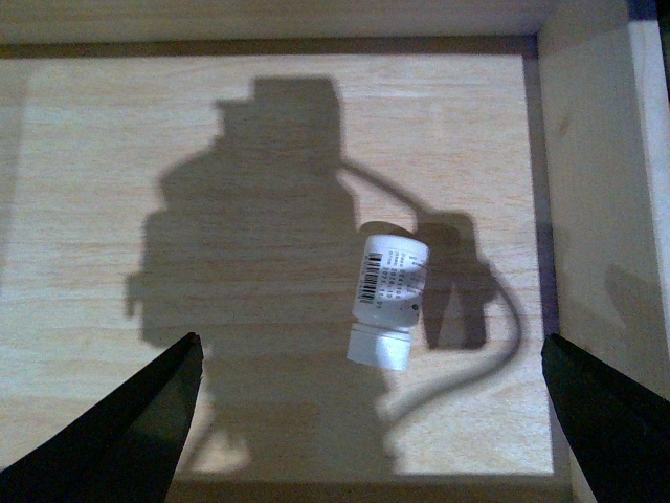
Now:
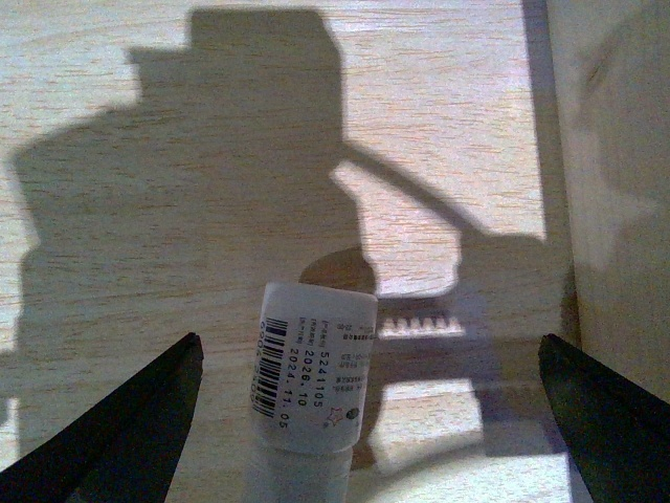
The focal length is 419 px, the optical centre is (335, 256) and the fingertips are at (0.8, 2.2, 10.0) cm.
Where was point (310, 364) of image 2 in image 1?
[394, 276]
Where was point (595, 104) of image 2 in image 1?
[562, 146]
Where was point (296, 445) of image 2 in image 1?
[385, 319]
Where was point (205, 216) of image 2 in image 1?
[326, 203]
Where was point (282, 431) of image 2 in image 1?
[377, 310]
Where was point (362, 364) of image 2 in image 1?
[421, 281]
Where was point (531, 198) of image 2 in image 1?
[527, 200]
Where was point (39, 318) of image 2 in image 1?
[226, 256]
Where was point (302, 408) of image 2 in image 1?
[389, 298]
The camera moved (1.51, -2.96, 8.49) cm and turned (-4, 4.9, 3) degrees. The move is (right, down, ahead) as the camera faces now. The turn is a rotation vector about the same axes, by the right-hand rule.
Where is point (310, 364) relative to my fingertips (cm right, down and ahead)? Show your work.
Match in image 1: (394, 276)
Lens distortion: small
With the camera's turn undone = (394, 276) rotated by (4, -4.9, -3) degrees = (358, 245)
Disparity in y = 245 − 364 = -119 px
Pixels from centre = 245 − 256 = -11 px
Depth = (focal length × move down − pixels from centre × move ahead) ÷ disparity = (419 × (-2.96) − (-11) × 8.49) ÷ (-119) = (-1240.24 − (-93.39)) ÷ (-119) = -1146.85 ÷ (-119) = 9.6 cm
Right of the camera = (x − centre x) × depth ÷ focal length = (310 − 335) × 9.6 ÷ 419 = -0.6 cm
Down from the camera = (y − centre y) × depth ÷ focal length = (364 − 256) × 9.6 ÷ 419 = 2.5 cm
From the fingertips = (right, down, depth) − fingertips = (-0.6, 2.5, 9.6) − (0.8, 2.2, 10.0) = (-1.4, 0.3, -0.4) cm
Would the fingertips close on that exact spot? yes
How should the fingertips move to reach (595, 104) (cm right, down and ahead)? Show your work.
Match in image 1: (562, 146)
Lens distortion: small
With the camera's turn undone = (562, 146) rotated by (4, -4.9, -3) degrees = (515, 109)
Disparity in x = 515 − 595 = -80 px
Pixels from centre = 515 − 335 = 180 px
Depth = (focal length × move right − pixels from centre × move ahead) ÷ disparity = (419 × 1.51 − 180 × 8.49) ÷ (-80) = (632.69 − 1528.2) ÷ (-80) = -895.51 ÷ (-80) = 11.2 cm
Right of the camera = (x − centre x) × depth ÷ focal length = (595 − 335) × 11.2 ÷ 419 = 6.9 cm
Down from the camera = (y − centre y) × depth ÷ focal length = (104 − 256) × 11.2 ÷ 419 = -4.1 cm
From the fingertips = (right, down, depth) − fingertips = (6.9, -4.1, 11.2) − (0.8, 2.2, 10.0) = (6.1, -6.3, 1.2) cm
Would the fingertips close on that exact spot? no
